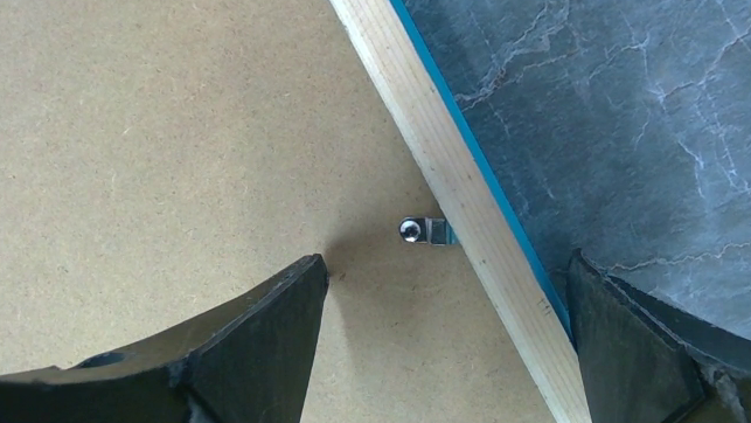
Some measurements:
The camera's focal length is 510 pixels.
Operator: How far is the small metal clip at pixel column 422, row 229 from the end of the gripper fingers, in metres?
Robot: 0.013 metres
